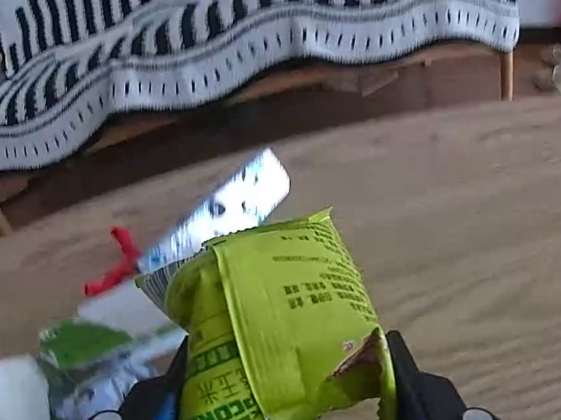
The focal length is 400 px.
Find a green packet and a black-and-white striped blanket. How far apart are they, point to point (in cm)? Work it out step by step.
Green packet: at (274, 309), depth ~ 10.3 cm
Black-and-white striped blanket: at (164, 49), depth ~ 79.8 cm
Difference in the image plane ~ 54.2 cm
Depth difference = 79.8 - 10.3 = 69.5 cm
Distance = sqrt(difference in the image plane**2 + depth difference**2) = sqrt(54.2**2 + 69.5**2) = 88.1 cm
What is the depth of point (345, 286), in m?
0.113
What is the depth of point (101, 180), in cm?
135.5
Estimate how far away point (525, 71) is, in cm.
138.2
